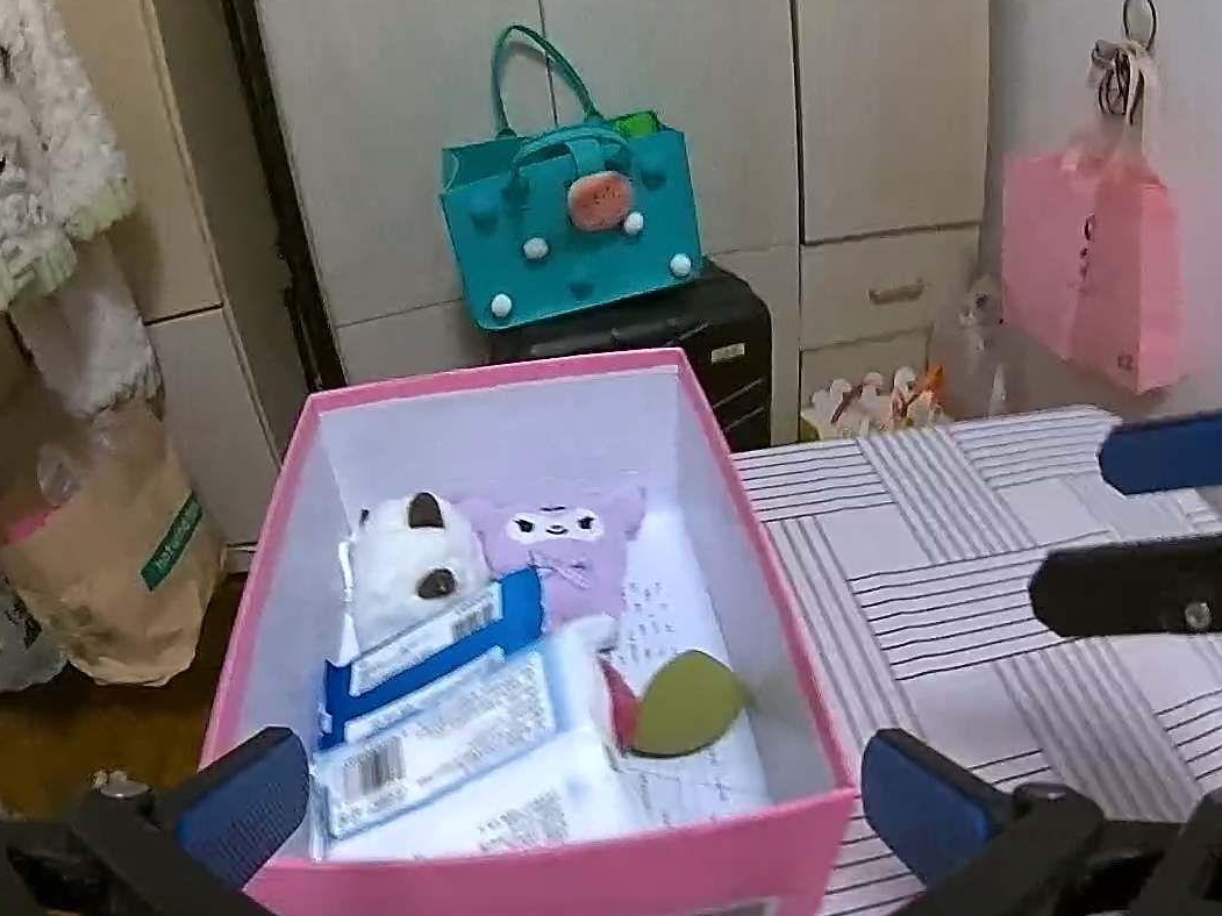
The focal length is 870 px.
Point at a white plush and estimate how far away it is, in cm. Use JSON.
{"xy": [408, 562], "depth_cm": 41.5}
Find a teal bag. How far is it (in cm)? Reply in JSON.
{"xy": [571, 219], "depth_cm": 99.1}
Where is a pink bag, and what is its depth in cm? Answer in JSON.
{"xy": [1094, 271], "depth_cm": 94.7}
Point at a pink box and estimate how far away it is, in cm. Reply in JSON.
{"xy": [565, 899], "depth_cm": 25.2}
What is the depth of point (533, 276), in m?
1.02
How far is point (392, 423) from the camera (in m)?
0.47
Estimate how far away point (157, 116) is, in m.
1.04
